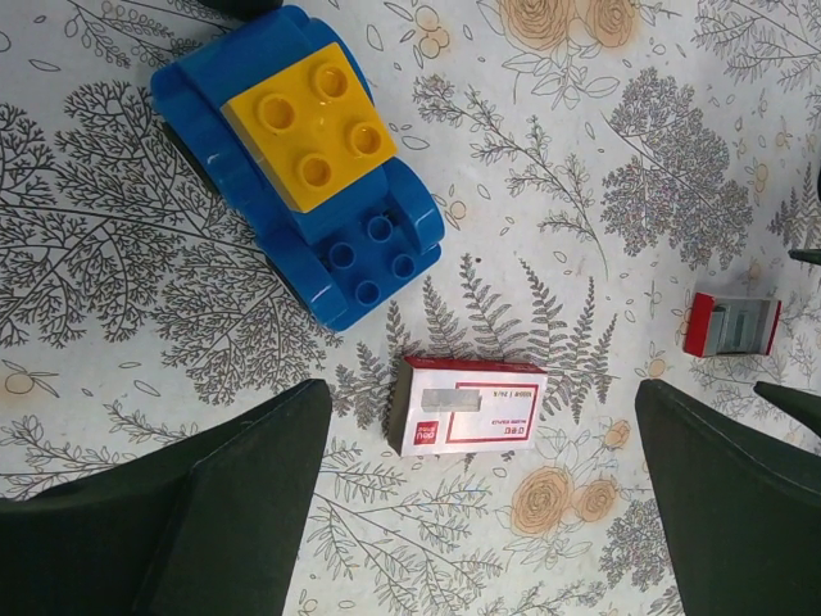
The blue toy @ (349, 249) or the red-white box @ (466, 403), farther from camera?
The farther one is the red-white box.
